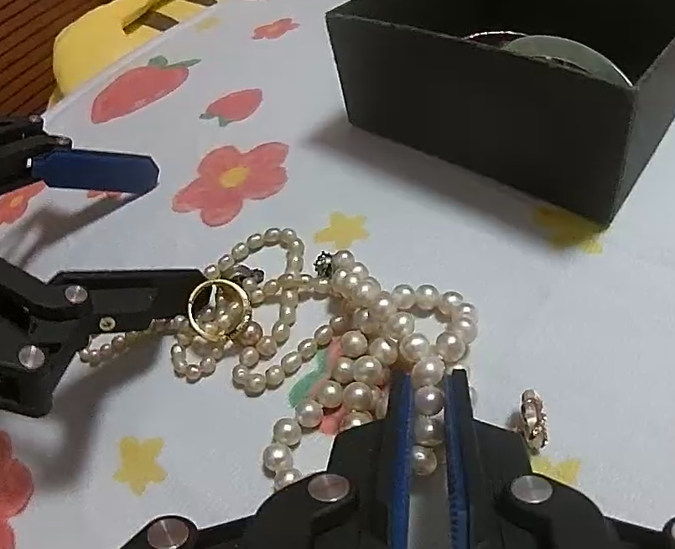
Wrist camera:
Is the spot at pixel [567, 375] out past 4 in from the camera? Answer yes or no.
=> Yes.
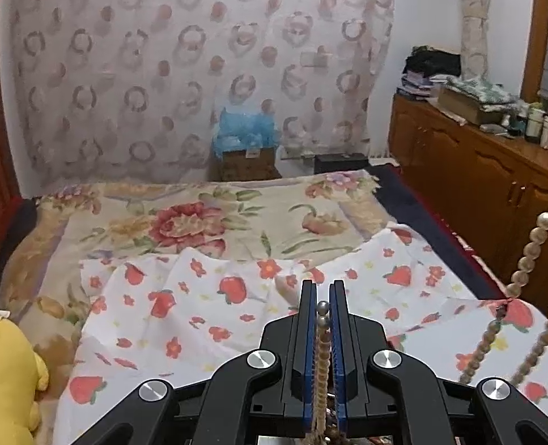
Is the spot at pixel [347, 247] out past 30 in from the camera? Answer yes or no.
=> Yes.
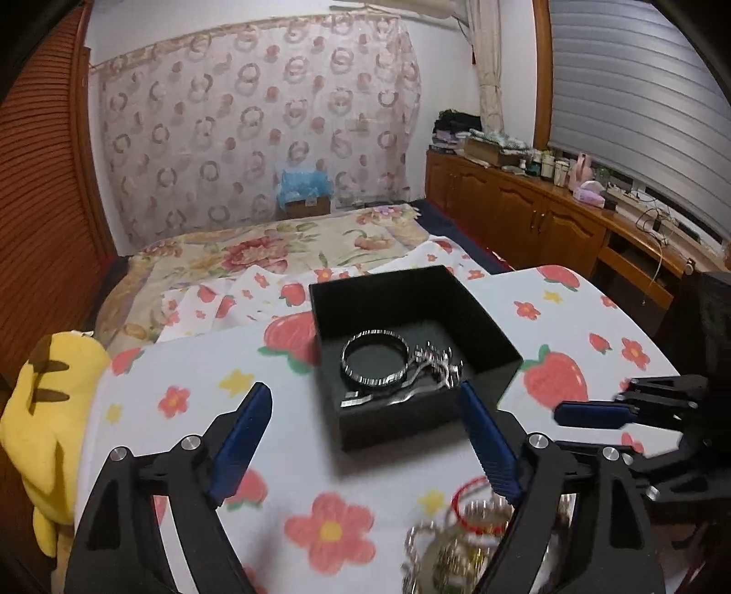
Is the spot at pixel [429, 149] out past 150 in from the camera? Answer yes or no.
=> No.
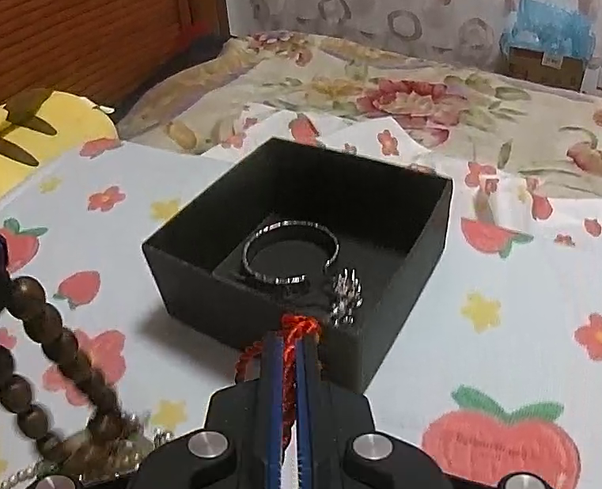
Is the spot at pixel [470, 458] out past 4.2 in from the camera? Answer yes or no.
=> Yes.
